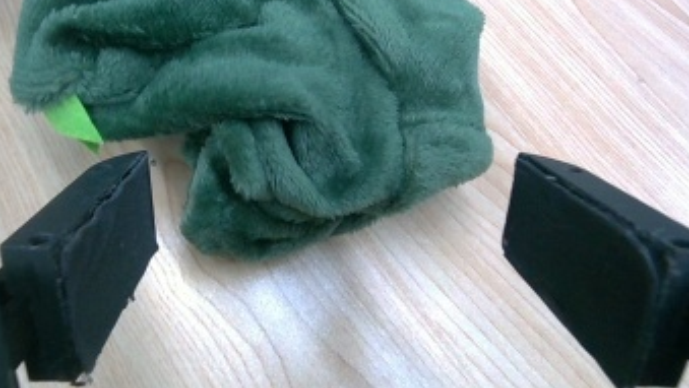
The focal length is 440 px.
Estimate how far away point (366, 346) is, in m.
0.15
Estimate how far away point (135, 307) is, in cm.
14.1
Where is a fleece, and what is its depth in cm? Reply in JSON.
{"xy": [257, 27], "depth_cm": 13.2}
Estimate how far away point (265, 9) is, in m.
0.14
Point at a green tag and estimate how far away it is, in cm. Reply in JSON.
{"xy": [68, 116], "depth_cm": 12.0}
